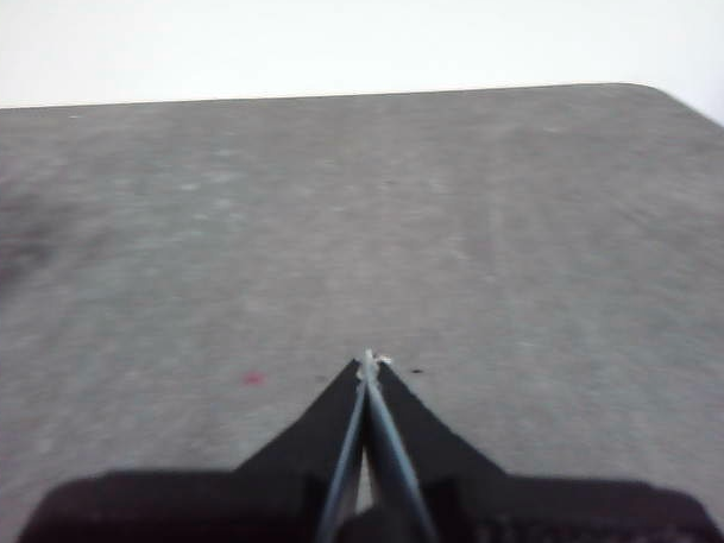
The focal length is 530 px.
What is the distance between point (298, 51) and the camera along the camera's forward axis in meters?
0.691

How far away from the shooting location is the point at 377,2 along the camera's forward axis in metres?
0.662

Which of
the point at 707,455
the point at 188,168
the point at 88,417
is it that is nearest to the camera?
the point at 707,455

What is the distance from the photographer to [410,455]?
0.276 feet

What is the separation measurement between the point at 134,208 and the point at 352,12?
38.2cm

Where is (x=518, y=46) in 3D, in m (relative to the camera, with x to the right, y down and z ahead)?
(0.205, -0.294, 0.698)

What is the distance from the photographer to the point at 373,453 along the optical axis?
112mm

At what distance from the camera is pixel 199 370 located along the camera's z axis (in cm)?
30.2

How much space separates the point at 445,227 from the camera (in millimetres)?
425

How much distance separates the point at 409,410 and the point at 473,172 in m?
0.437

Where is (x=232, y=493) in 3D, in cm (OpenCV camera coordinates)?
(-1.3, 2.3, 5.5)

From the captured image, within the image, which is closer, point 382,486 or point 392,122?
point 382,486

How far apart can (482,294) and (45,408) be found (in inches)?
10.17

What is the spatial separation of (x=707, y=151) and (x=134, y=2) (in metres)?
0.664

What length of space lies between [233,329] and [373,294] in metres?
0.092

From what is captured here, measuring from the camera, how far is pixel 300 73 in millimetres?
706

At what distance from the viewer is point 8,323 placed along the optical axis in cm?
33.9

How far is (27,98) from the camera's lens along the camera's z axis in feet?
2.335

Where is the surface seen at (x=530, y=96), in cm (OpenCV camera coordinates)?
(22.3, -23.2, 70.7)

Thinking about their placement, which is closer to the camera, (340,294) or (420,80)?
(340,294)

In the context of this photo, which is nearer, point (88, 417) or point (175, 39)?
point (88, 417)

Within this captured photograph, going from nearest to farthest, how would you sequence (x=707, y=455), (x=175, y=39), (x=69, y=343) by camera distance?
(x=707, y=455), (x=69, y=343), (x=175, y=39)

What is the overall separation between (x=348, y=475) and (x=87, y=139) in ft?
2.062
